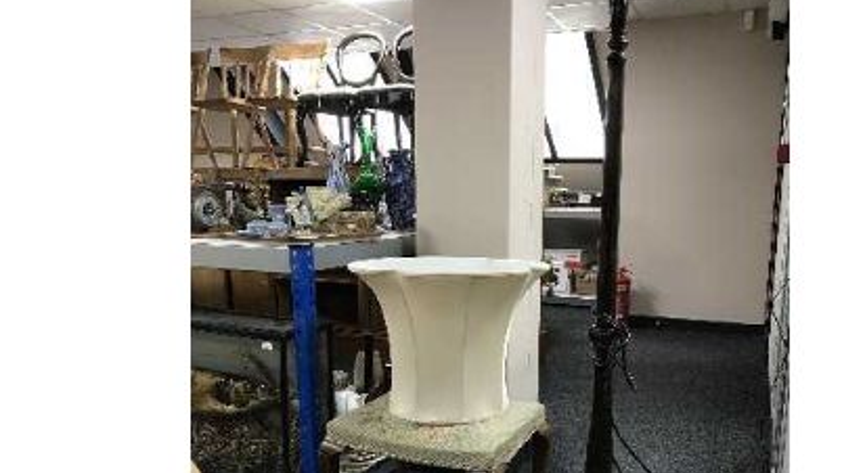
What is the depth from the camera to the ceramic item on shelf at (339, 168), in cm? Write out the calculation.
Edge pixels: (338, 144), (338, 192)
Physical span across the view ≈ 19.6 cm
Span in pixels = 192 - 144 = 48 px
Focal length ≈ 660 px
Distance = focal length × physical span / span in pixels = 660 × 19.6 / 48 = 269.5 cm
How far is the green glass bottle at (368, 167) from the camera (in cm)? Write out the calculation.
Edge pixels: (374, 130), (366, 209)
Physical span across the view ≈ 33.7 cm
Span in pixels = √((374 - 366)² + (209 - 130)²) = 79 px
Distance = focal length × physical span / span in pixels = 660 × 33.7 / 79 = 281.5 cm
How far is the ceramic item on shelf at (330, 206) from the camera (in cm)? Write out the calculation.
Edge pixels: (306, 201), (351, 201)
Physical span across the view ≈ 16.3 cm
Span in pixels = 351 - 306 = 45 px
Distance = focal length × physical span / span in pixels = 660 × 16.3 / 45 = 239.1 cm
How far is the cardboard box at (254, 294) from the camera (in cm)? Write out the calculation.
Edge pixels: (224, 291), (281, 291)
Physical span across the view ≈ 23.0 cm
Span in pixels = 281 - 224 = 57 px
Distance = focal length × physical span / span in pixels = 660 × 23.0 / 57 = 266.3 cm
